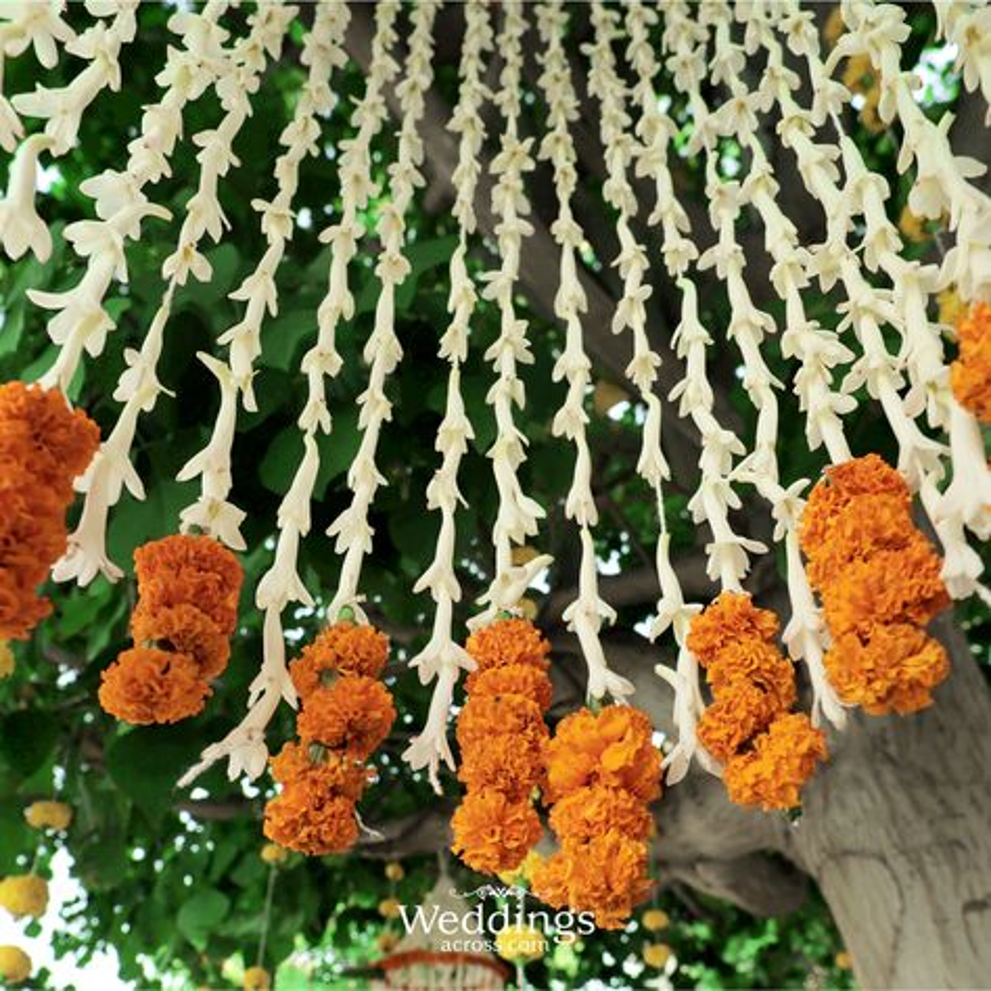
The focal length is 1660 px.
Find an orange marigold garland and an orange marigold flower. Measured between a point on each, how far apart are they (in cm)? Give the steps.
Orange marigold garland: at (874, 588), depth ≈ 82.0 cm
Orange marigold flower: at (887, 590), depth ≈ 81.9 cm
Gap in the image plane ≈ 0.6 cm
Depth gap = 82.0 − 81.9 = 0.1 cm
Total distance = √(gap in the image plane² + depth gap²) = √(0.6² + 0.1²) = 0.6 cm
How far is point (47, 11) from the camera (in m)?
0.893
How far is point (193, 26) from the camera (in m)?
0.992
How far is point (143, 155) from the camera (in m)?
0.936
